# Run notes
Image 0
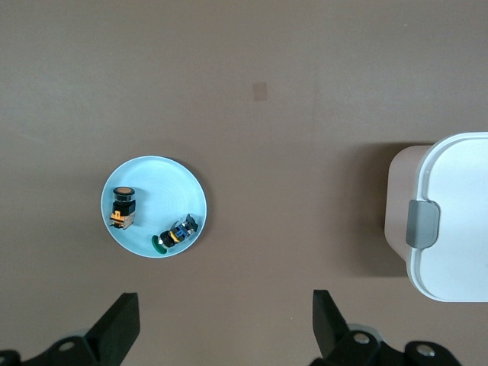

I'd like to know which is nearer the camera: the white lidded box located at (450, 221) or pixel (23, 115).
The white lidded box located at (450, 221).
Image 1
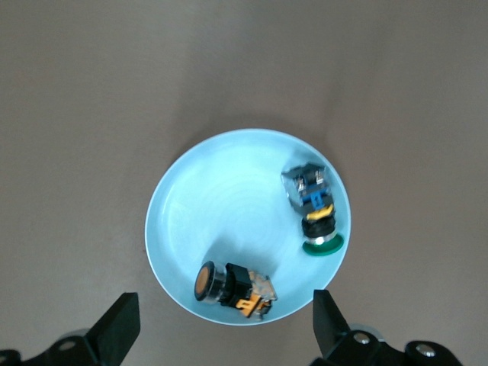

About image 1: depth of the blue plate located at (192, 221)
0.270 metres.
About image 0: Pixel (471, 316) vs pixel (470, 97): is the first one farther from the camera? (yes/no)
Yes.
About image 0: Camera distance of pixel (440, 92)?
0.506 metres.
